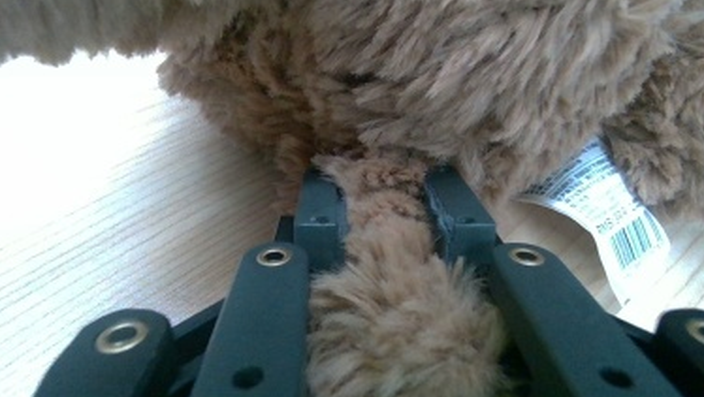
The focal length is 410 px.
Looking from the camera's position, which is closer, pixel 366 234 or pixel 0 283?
pixel 366 234

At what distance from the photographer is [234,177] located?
0.130m

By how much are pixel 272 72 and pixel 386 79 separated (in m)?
0.026

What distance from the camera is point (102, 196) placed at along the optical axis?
0.124m

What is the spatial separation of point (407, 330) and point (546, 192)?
6.4 centimetres

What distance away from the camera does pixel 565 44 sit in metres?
0.076

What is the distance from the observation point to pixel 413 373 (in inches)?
2.42

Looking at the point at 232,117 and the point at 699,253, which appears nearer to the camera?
the point at 232,117

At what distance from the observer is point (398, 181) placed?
9.3 centimetres

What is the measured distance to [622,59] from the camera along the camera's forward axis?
7.8 centimetres

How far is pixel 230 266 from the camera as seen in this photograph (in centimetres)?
11.7

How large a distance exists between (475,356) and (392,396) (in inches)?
0.57

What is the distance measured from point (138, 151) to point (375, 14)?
0.311ft

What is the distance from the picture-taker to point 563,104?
0.084 metres

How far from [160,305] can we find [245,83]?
0.064 meters

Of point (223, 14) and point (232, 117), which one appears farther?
point (232, 117)

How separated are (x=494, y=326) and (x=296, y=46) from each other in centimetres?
6.7

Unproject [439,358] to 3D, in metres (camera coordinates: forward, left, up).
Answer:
(0.063, -0.014, -0.025)

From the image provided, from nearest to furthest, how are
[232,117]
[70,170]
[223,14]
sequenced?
[223,14], [232,117], [70,170]

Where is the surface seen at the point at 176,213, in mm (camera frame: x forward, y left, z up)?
(123, 53, -5)

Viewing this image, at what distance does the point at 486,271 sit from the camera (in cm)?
7.8

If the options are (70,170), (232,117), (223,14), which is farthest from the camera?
(70,170)

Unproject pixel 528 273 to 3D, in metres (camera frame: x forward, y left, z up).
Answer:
(0.068, -0.030, -0.013)
